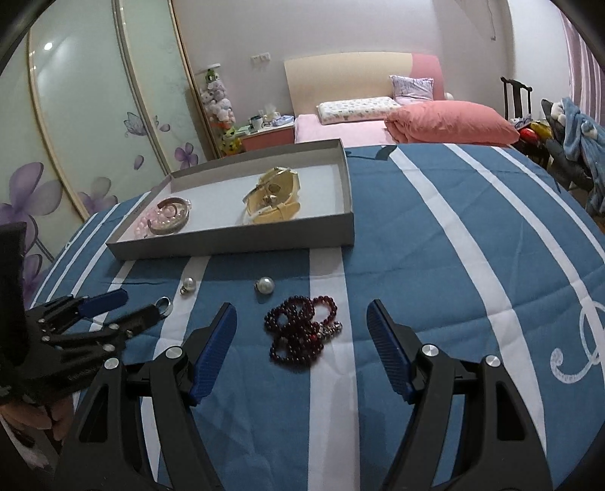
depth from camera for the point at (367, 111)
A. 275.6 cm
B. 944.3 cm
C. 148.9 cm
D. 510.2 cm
C
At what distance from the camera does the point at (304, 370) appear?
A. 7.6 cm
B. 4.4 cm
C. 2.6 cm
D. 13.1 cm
D
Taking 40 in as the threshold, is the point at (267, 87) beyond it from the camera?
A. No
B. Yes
B
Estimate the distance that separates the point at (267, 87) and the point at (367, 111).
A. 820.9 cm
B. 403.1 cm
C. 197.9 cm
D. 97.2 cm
D
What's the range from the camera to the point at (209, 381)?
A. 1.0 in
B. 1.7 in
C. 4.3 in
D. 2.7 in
D
